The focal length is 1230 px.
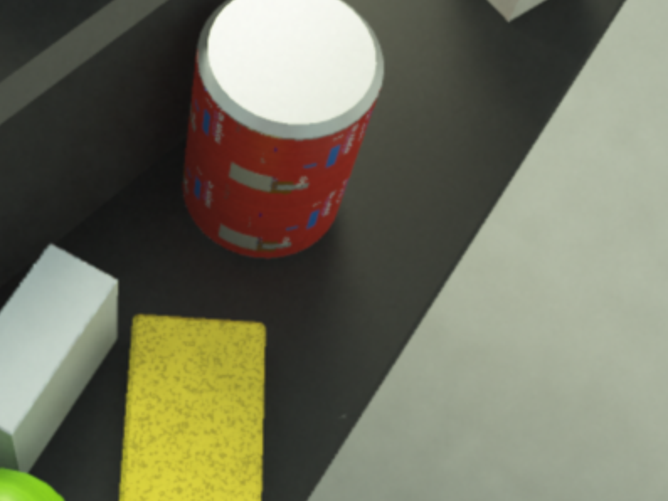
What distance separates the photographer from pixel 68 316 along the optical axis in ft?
1.534

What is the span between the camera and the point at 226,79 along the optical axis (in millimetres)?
471

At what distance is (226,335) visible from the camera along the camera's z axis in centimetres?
51.2

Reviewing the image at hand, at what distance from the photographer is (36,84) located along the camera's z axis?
17.50 inches

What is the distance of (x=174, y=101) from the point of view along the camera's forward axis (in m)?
0.544

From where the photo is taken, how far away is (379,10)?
63.9 centimetres
